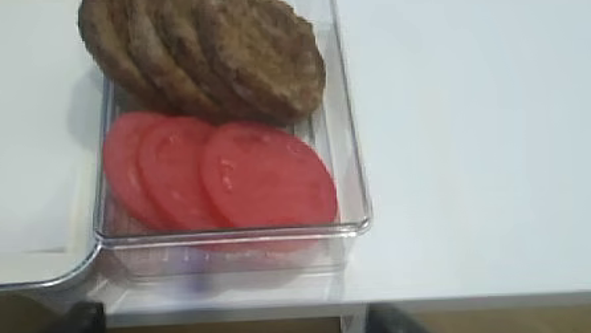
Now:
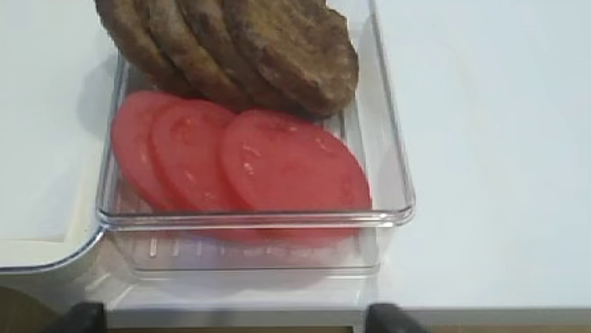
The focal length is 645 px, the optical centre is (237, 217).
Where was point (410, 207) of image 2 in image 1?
[368, 219]
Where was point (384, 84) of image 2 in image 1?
[347, 97]
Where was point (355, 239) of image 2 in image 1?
[324, 242]
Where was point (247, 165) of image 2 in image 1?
[225, 179]
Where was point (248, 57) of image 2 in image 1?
[223, 77]
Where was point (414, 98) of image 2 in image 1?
[378, 98]
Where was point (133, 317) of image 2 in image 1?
[130, 318]
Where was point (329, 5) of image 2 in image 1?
[296, 13]
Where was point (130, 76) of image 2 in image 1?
[115, 94]
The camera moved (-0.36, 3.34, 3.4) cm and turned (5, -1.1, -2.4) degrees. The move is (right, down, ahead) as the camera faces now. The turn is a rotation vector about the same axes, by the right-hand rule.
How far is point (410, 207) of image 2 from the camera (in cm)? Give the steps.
In image 1: (368, 219)
Lens distortion: small
Corrected for the turn = (368, 219) rotated by (-5, 1.1, 2.4) degrees = (380, 281)
Disparity in y = 281 - 207 = 74 px
Pixels from centre = 281 - 217 = 64 px
Depth = (focal length * move down - pixels from centre * move ahead) / disparity = (645 * 3.34 - 64 * 3.4) / 74 = (2154.3 - 217.6) / 74 = 1936.7 / 74 = 26.2 cm
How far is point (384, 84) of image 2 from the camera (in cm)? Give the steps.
In image 1: (347, 97)
Lens distortion: small
Corrected for the turn = (347, 97) rotated by (-5, 1.1, 2.4) degrees = (362, 159)
Disparity in y = 159 - 84 = 75 px
Pixels from centre = 159 - 217 = -58 px
Depth = (focal length * move down - pixels from centre * move ahead) / disparity = (645 * 3.34 - (-58) * 3.4) / 75 = (2154.3 - (-197.2)) / 75 = 2351.5 / 75 = 31.4 cm
